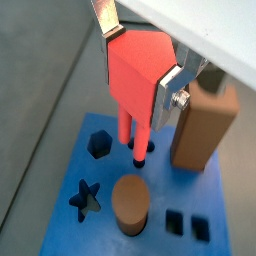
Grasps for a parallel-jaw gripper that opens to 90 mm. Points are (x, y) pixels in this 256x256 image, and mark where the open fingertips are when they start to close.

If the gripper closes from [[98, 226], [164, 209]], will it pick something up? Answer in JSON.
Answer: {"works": true}

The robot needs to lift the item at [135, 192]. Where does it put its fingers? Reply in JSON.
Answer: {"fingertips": [[105, 208], [156, 207]]}

